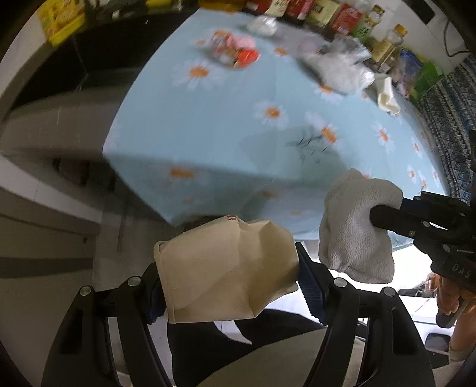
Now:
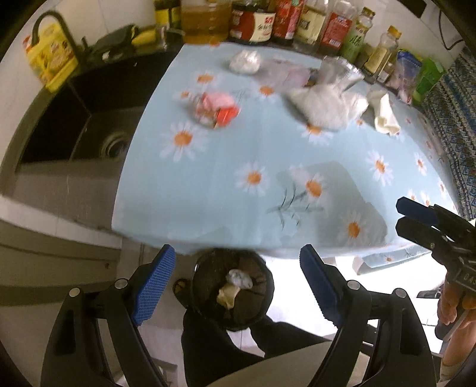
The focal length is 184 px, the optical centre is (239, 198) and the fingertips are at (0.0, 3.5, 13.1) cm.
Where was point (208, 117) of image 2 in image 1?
[228, 56]
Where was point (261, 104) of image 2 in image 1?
[277, 60]
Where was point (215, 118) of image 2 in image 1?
[236, 57]
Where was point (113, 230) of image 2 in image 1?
[104, 158]
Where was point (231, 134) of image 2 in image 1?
[249, 75]
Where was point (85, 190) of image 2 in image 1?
[78, 119]
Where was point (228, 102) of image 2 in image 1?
[251, 45]
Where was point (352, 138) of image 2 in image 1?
[358, 106]
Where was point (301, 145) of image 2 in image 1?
[315, 99]
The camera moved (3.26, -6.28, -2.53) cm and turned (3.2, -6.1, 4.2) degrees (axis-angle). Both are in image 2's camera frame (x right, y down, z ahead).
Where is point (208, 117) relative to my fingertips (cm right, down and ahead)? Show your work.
In image 1: (228, 56)
Lens distortion: too large to triangulate
Depth by eye ≈ 21.2 cm
Right of the camera ≈ -3.8 cm
Down from the camera ≈ -10.1 cm
From the fingertips = (right, down, depth) - fingertips = (-3.8, -10.1, 21.2) - (0.0, 3.5, 13.1) = (-3.8, -13.6, 8.1) cm
Is that point where the fingertips would close? no
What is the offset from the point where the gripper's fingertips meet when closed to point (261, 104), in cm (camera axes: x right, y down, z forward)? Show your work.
In image 1: (277, 60)
Lens distortion: too large to triangulate
Depth by eye ≈ 25.0 cm
Right of the camera ≈ 3.4 cm
Down from the camera ≈ -14.2 cm
From the fingertips = (right, down, depth) - fingertips = (3.4, -14.2, 25.0) - (0.0, 3.5, 13.1) = (3.4, -17.7, 11.9) cm
Is that point where the fingertips would close? no
